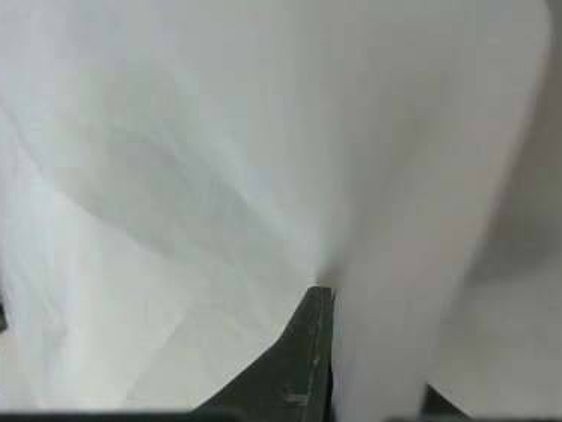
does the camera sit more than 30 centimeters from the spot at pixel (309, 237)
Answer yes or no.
no
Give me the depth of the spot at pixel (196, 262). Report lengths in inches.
approx. 7.8 inches
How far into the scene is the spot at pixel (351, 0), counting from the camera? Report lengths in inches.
approx. 6.4 inches
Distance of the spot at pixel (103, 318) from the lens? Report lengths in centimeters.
approx. 22.4 centimeters
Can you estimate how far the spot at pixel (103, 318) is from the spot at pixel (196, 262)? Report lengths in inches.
approx. 1.9 inches
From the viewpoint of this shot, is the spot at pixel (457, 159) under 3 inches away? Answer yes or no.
no
